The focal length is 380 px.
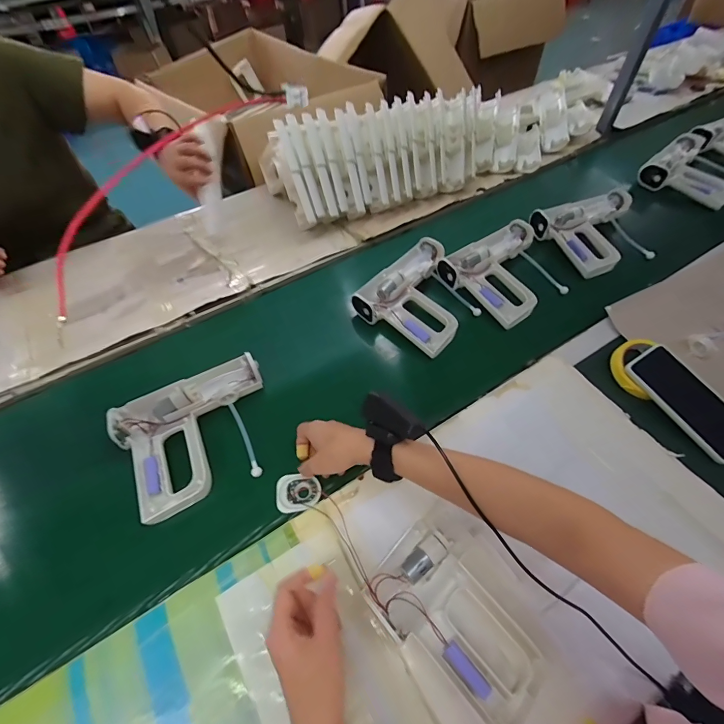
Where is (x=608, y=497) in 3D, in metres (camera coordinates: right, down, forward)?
(0.323, 0.178, 0.493)

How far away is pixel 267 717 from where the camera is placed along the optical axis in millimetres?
371

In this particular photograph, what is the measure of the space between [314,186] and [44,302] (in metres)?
0.58

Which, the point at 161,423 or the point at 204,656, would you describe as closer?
the point at 204,656

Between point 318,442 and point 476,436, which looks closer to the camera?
point 318,442

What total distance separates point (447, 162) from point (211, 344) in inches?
27.64

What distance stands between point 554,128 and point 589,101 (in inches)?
16.96

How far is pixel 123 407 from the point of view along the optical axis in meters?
0.56

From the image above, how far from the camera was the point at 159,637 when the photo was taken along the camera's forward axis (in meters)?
0.41

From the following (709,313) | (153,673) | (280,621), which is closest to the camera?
(280,621)

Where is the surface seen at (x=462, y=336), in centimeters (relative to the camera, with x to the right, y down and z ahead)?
(18.0, -4.5, 66.9)

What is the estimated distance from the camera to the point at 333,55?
142.7 centimetres

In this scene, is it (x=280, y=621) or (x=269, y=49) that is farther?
(x=269, y=49)

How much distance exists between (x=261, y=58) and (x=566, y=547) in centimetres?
180.4

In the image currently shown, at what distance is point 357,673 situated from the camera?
0.38 meters

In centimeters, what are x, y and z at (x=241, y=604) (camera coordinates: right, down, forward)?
(-13.5, 27.1, 42.1)

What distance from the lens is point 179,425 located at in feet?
1.78

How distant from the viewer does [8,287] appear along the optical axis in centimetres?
75.5

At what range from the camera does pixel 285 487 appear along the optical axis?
19.94 inches

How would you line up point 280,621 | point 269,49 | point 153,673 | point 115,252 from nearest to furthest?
point 280,621 < point 153,673 < point 115,252 < point 269,49

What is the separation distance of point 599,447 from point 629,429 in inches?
2.04

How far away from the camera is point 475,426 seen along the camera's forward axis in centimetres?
55.6

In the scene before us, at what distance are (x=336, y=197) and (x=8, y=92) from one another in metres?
0.63
